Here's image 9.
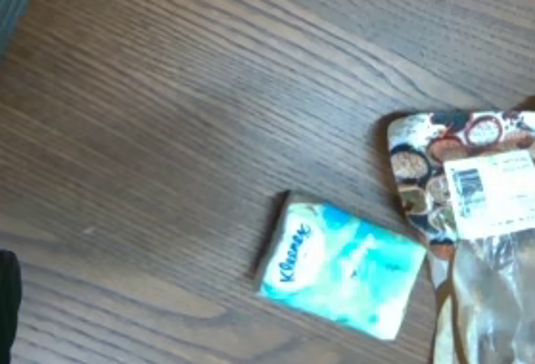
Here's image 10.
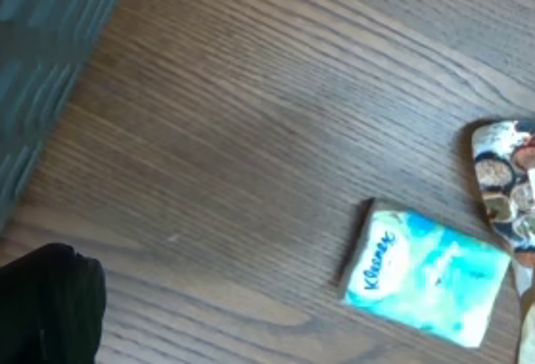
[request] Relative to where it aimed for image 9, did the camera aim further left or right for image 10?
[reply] left
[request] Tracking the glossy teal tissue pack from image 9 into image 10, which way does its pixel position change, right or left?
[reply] right
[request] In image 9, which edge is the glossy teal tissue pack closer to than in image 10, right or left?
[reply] left
